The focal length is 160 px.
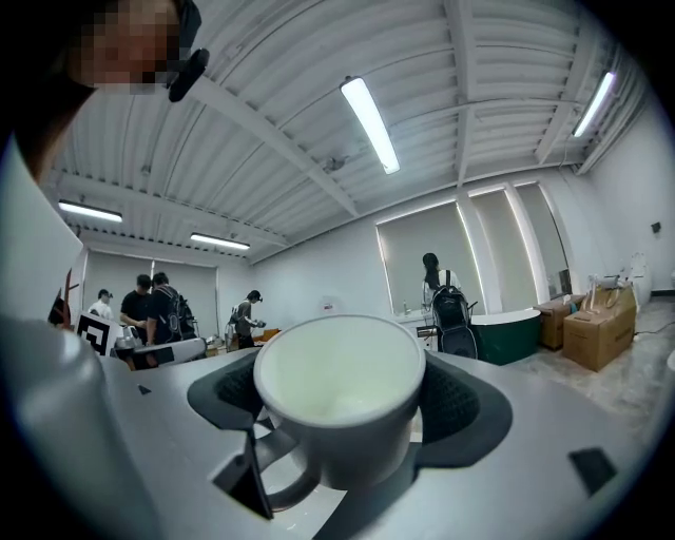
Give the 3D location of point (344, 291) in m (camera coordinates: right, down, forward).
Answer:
(0.145, 0.573, 4.021)

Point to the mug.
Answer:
(340,402)

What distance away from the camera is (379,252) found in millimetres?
3719

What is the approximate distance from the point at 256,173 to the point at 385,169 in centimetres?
205.9

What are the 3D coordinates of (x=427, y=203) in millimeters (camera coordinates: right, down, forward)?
(2068, -1540, 3269)

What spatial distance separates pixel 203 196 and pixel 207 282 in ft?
11.265

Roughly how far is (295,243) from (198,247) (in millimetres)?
3277

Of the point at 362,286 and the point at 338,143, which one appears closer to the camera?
the point at 338,143

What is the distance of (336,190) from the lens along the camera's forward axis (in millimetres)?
2881

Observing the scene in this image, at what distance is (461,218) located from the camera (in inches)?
115.50

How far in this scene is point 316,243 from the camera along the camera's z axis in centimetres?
455.0

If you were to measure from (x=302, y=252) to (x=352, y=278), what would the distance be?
1829 mm

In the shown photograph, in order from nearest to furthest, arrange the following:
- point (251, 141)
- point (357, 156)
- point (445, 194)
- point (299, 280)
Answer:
1. point (251, 141)
2. point (357, 156)
3. point (445, 194)
4. point (299, 280)

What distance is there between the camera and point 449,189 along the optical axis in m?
3.005

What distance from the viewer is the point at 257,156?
6.370ft

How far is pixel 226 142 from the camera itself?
1561 mm

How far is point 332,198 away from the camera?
10.856 feet

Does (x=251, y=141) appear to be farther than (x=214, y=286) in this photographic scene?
No
